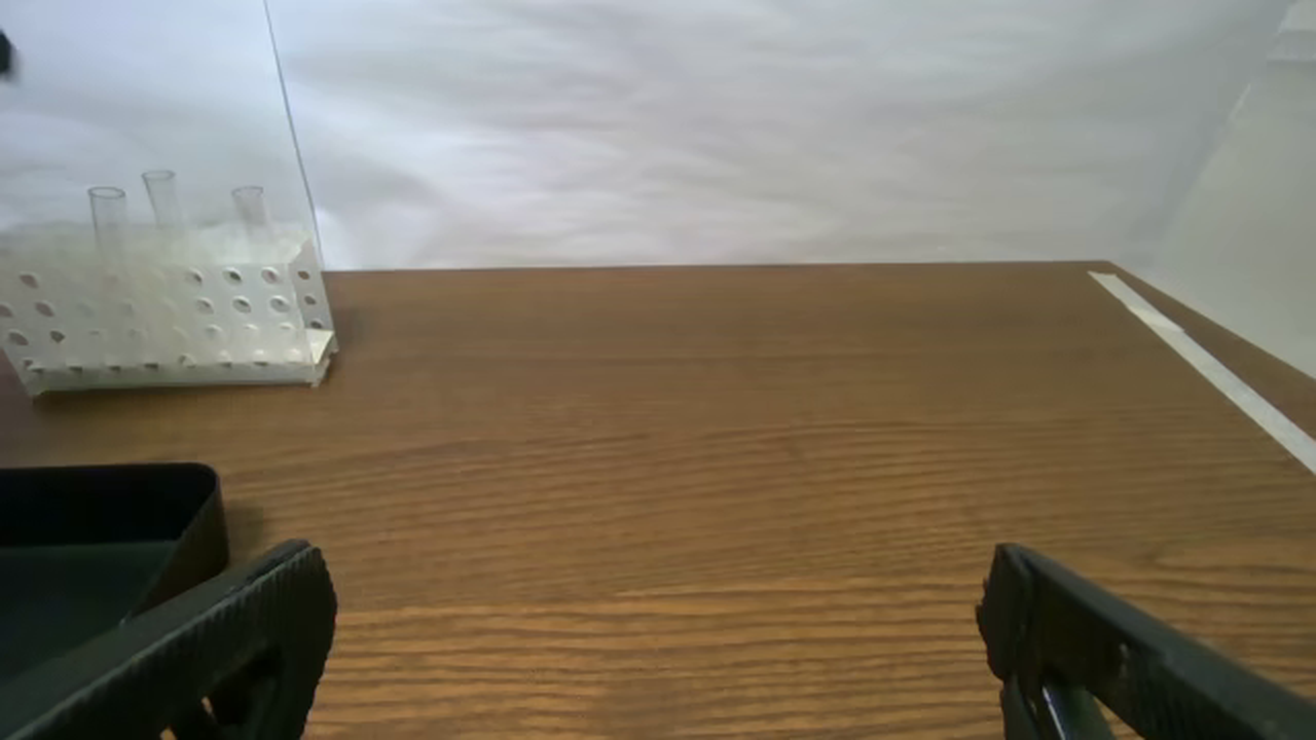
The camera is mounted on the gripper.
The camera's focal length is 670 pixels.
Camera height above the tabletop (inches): 10
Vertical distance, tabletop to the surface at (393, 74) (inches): 6
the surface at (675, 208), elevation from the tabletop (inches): 2
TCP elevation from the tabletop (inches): 7
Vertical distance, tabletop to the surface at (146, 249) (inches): 4
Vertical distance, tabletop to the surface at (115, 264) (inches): 3
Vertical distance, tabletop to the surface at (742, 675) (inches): 0
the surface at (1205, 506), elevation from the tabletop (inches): 0
